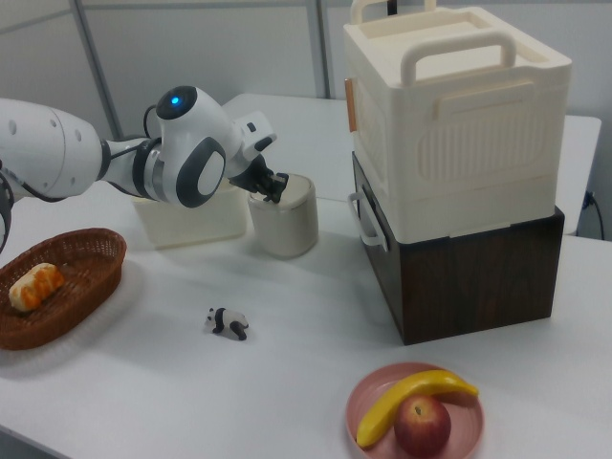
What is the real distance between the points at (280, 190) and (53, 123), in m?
0.500
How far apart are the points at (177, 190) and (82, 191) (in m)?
0.175
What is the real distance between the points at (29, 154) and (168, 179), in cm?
25.8
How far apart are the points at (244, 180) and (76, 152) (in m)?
0.388
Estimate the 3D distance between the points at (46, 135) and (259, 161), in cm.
44.1
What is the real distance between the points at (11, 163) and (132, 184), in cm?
29.9
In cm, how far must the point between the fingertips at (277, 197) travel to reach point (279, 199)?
1.7
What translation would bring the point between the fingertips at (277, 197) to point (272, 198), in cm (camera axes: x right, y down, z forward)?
-1.0, 0.3, -2.1
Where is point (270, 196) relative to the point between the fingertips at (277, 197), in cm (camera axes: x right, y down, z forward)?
-1.4, 0.0, -3.1
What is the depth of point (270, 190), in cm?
111.5
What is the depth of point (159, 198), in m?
0.900
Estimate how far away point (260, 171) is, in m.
1.037
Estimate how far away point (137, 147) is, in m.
0.909
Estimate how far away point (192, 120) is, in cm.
85.8
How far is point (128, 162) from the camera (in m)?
0.902
